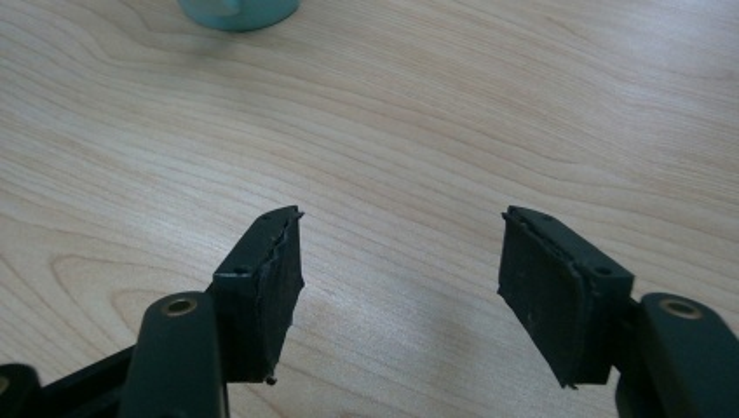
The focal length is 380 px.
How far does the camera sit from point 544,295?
79mm

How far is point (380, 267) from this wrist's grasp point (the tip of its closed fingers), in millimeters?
29

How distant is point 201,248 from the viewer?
139mm

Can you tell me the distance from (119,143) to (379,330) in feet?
0.44

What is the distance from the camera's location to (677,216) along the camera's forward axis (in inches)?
5.96

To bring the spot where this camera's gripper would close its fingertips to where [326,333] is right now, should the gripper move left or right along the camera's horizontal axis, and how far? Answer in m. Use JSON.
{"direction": "left", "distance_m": 0.023}

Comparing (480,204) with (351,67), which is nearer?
(480,204)

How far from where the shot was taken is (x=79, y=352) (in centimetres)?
12.1

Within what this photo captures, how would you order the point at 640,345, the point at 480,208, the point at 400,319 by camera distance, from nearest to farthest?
the point at 640,345 → the point at 400,319 → the point at 480,208

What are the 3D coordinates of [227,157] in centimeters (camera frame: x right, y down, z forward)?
(-5.9, -2.1, 15.9)

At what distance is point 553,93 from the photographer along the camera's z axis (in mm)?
183

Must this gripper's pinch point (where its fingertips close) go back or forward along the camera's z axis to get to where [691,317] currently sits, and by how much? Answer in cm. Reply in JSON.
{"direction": "back", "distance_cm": 5.2}

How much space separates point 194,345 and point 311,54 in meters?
0.17

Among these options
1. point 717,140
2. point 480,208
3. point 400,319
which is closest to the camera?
point 400,319

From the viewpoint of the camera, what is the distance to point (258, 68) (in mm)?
185

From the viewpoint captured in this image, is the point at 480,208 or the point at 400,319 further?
the point at 480,208

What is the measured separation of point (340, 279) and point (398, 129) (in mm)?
73

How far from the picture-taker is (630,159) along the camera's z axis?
0.17 m

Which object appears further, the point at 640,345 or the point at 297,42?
the point at 297,42

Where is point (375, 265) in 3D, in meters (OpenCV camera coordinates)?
(0.002, 0.021, 0.138)

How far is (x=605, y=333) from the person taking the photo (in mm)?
68

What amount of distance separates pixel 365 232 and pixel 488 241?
47 millimetres

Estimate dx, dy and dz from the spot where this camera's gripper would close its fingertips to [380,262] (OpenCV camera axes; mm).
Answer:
(-4, 13, 26)

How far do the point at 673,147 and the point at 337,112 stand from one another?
6.00 inches

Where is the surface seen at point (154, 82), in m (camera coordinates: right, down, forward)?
(-0.102, -0.060, 0.179)

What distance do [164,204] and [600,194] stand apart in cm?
17.6

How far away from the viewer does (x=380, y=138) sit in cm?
16.6
